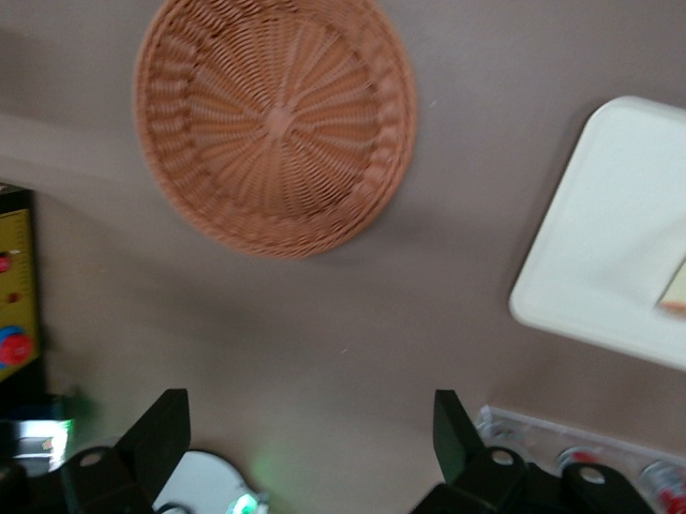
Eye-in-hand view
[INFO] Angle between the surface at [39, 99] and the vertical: 90°
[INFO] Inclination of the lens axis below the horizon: 70°
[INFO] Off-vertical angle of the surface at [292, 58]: 88°
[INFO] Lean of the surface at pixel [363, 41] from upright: 38°
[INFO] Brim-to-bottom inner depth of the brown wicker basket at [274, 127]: 0.05 m
